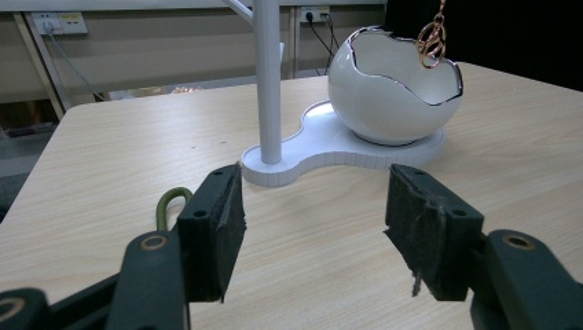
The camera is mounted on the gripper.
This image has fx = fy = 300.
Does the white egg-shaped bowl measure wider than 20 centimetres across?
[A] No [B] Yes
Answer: A
